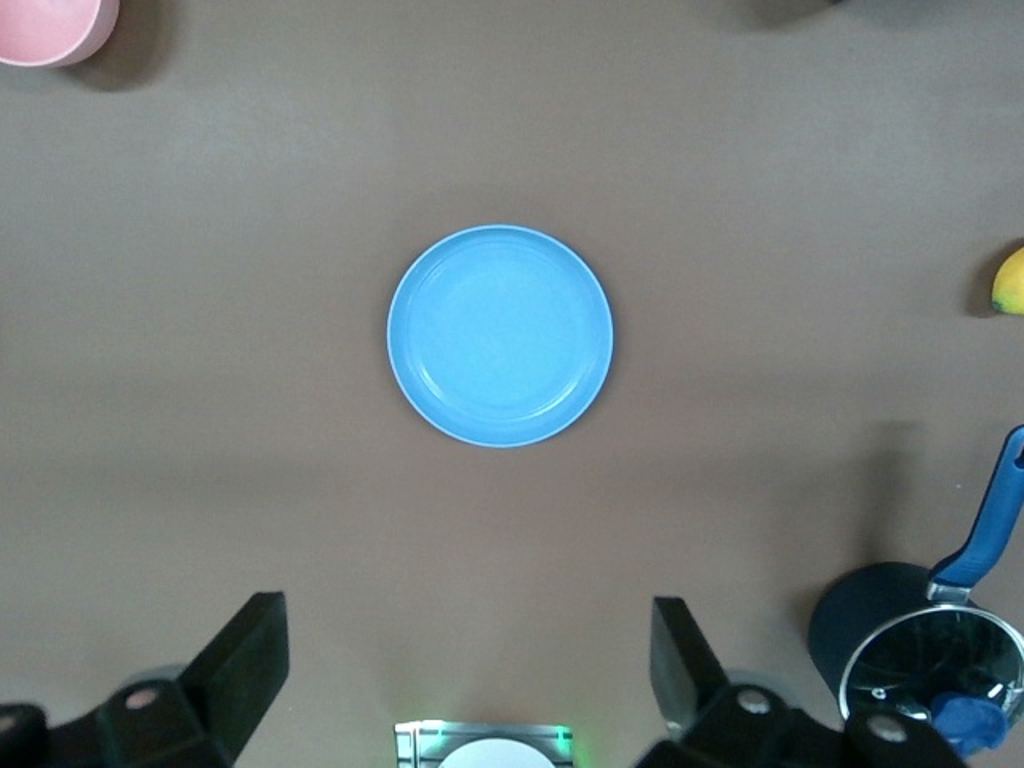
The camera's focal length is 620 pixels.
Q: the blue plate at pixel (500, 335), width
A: 204 mm
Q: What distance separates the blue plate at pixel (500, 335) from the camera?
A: 567 mm
